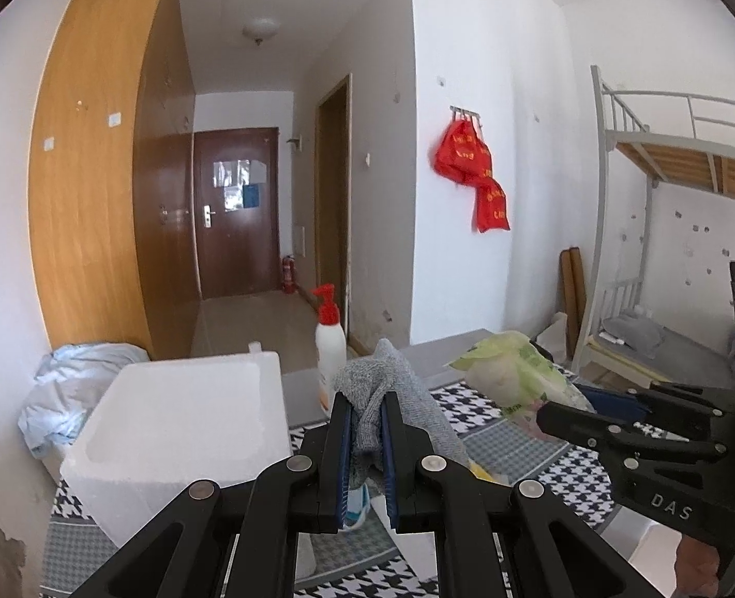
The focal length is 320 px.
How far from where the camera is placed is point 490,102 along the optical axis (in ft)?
4.855

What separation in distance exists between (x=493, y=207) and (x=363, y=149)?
34.87 inches

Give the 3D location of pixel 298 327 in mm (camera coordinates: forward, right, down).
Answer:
(2771, -614, 254)

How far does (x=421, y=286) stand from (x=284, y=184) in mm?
2747

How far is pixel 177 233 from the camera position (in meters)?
2.199

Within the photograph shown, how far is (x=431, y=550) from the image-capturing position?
23.6cm

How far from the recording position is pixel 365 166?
1.871 m

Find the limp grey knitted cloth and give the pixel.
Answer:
[411,397]

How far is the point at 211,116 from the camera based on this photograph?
2.988 m

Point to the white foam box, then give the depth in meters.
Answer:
(181, 425), 0.194 meters

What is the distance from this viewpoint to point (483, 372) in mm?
169

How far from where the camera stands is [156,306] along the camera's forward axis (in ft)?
4.469

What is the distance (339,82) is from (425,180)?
1.379 m

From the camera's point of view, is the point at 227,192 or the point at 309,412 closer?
the point at 309,412

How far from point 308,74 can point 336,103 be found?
98.3 cm

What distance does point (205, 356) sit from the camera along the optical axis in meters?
2.176

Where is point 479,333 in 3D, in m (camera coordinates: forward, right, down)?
(0.774, 0.285, 0.086)

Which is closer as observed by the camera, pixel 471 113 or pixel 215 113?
pixel 471 113

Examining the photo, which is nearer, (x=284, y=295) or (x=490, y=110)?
(x=490, y=110)
